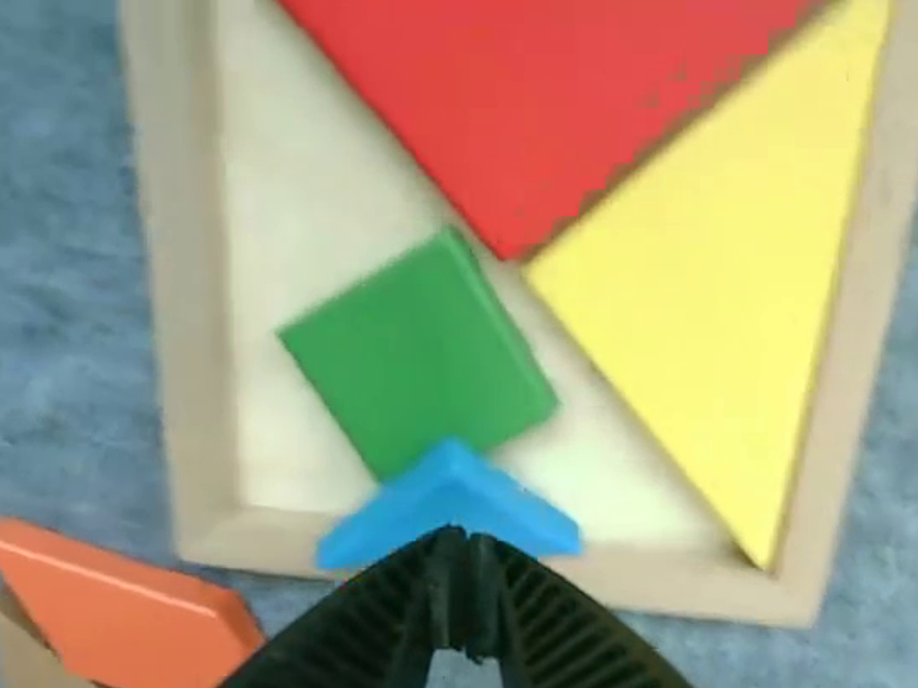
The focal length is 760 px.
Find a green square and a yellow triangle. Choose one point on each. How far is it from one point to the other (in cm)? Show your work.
Green square: at (416, 359), depth ≈ 12.6 cm
Yellow triangle: at (690, 283), depth ≈ 12.0 cm
Gap in the image plane ≈ 4.6 cm
Depth gap = 12.6 - 12.0 = 0.6 cm
Distance = sqrt(gap in the image plane^2 + depth gap^2) = sqrt(4.6^2 + 0.6^2) = 4.6 cm
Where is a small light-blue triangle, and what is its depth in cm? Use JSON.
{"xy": [453, 489], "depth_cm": 12.8}
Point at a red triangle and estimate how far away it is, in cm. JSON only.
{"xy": [524, 102], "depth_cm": 11.2}
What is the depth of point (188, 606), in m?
0.147
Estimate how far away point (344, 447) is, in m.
0.141
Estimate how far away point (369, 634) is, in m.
0.097
